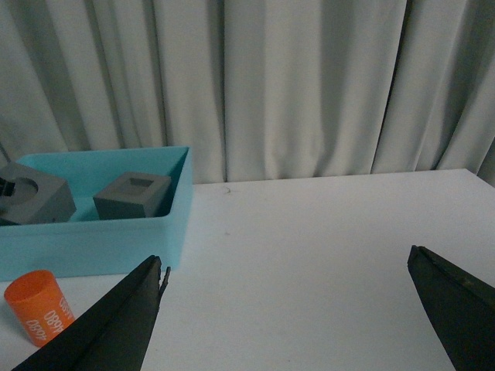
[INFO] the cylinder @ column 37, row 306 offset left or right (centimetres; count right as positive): -23.6
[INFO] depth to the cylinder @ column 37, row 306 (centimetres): 33.0
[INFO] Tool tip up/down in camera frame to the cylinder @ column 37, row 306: down
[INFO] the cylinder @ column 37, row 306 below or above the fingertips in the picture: below
